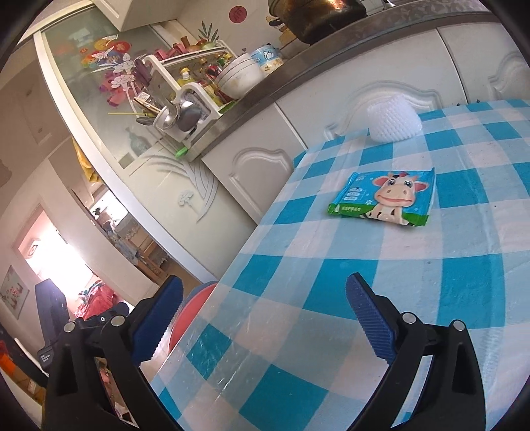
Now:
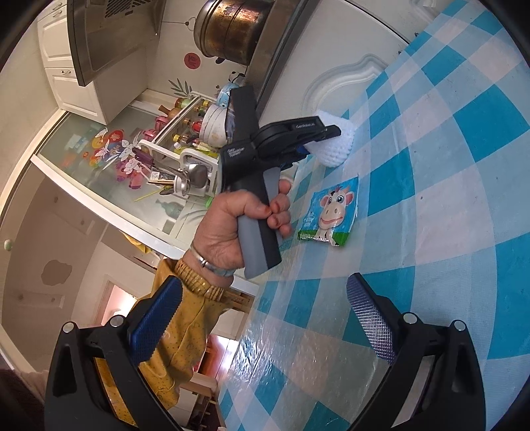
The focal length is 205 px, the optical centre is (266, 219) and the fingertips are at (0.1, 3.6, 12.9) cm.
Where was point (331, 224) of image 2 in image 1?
[399, 203]
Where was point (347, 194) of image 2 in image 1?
[416, 182]
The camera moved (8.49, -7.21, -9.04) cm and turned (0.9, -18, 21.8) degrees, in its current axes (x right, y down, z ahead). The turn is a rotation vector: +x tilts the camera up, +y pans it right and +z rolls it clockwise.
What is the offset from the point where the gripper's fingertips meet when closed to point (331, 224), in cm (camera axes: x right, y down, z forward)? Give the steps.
Same point in image 1: (399, 203)
Lens distortion: too large to triangulate
Depth by eye ≈ 20.8 cm
Right of the camera ≈ 6.8 cm
Down from the camera ≈ 0.6 cm
Offset = (right, down, depth) - fingertips = (6.8, 0.6, 20.8) - (0.1, 3.6, 12.9) = (6.7, -3.0, 7.9) cm
Would the fingertips close on that exact spot? no
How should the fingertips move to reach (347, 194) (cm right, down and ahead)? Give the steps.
Same point in image 1: (416, 182)
Lens distortion: too large to triangulate
Depth by eye ≈ 20.2 cm
Right of the camera ≈ 8.5 cm
Down from the camera ≈ -2.6 cm
Offset = (right, down, depth) - fingertips = (8.5, -2.6, 20.2) - (0.1, 3.6, 12.9) = (8.4, -6.2, 7.3) cm
Would the fingertips close on that exact spot? no
